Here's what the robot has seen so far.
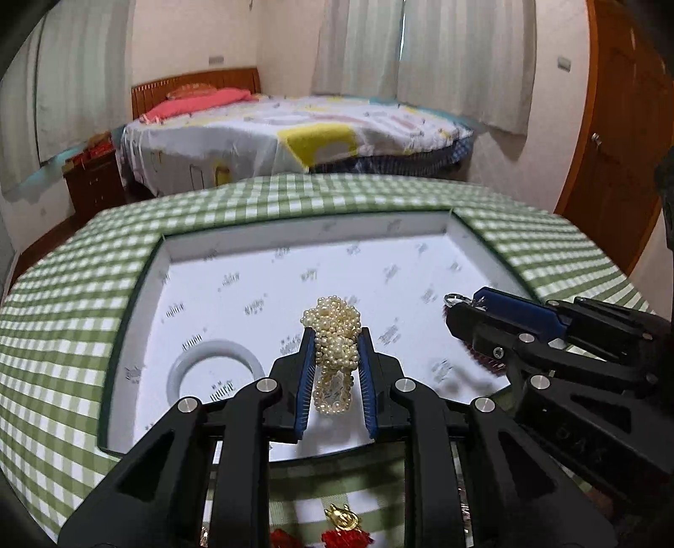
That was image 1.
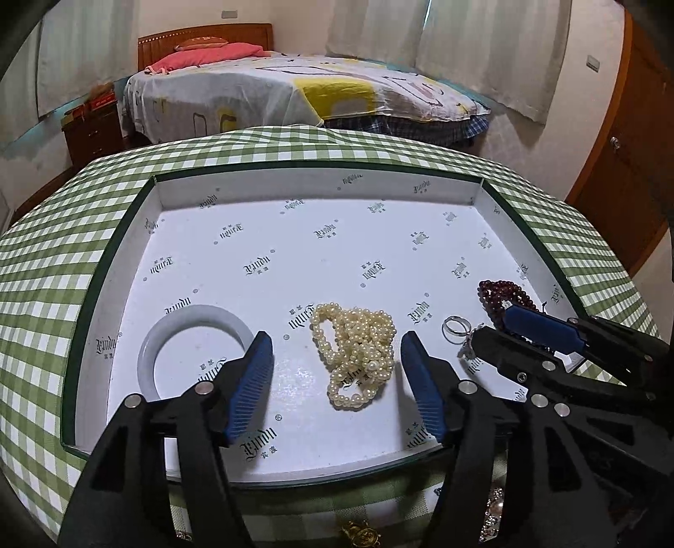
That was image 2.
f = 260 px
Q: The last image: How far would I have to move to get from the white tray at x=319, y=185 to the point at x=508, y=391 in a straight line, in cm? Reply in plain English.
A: Best guess: 21.5 cm.
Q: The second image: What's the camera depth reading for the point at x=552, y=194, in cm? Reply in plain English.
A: Roughly 114.4 cm from the viewpoint.
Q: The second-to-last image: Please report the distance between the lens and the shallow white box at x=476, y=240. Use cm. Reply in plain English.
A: Close to 25.1 cm.
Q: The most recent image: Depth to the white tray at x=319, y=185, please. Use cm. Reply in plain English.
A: 21.7 cm.
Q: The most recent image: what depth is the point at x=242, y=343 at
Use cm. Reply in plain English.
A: 12.3 cm, roughly.
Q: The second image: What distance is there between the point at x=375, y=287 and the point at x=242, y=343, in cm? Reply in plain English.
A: They're about 8.9 cm apart.
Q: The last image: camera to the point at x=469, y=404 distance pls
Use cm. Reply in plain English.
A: Roughly 6.5 cm.
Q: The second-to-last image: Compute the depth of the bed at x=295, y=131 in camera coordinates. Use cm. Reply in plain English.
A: Roughly 47.3 cm.
